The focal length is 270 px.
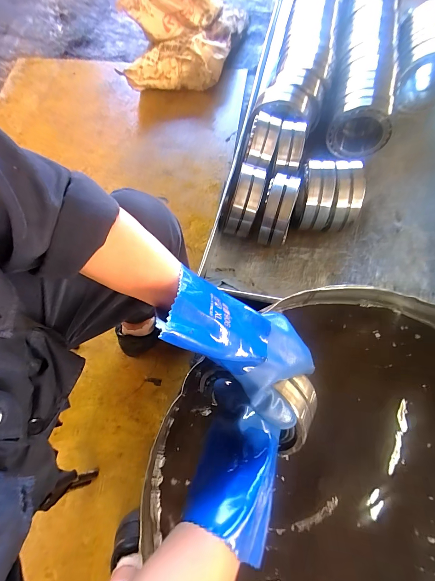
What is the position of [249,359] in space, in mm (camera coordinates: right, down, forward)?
(35, 75, 295)

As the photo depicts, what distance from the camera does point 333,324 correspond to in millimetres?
458

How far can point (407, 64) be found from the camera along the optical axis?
73.5 cm

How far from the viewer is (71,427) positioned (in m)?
0.695

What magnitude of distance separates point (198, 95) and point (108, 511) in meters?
1.372

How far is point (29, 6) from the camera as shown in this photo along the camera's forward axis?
141.3cm

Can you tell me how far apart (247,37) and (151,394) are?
4.649 feet

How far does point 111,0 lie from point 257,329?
1866 millimetres

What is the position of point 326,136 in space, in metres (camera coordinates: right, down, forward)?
(0.296, -0.419, 0.739)

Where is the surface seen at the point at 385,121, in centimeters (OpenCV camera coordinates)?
(41.2, -41.5, 66.6)

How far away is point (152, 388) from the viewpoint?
720 mm

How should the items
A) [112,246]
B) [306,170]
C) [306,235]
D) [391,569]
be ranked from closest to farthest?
1. [112,246]
2. [391,569]
3. [306,170]
4. [306,235]

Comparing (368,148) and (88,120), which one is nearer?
(368,148)

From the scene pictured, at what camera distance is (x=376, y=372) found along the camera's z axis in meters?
0.432

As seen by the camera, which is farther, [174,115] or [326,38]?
[174,115]

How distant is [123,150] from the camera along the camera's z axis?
1.027m

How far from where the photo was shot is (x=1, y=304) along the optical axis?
0.234 metres

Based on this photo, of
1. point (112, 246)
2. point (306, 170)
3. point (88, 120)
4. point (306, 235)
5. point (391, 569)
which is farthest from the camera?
point (88, 120)

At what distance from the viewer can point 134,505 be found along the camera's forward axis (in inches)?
25.10

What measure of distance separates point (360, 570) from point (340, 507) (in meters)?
0.071

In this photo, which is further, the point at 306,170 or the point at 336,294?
the point at 306,170

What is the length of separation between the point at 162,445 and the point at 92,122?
45.57 inches

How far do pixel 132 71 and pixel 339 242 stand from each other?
969 millimetres
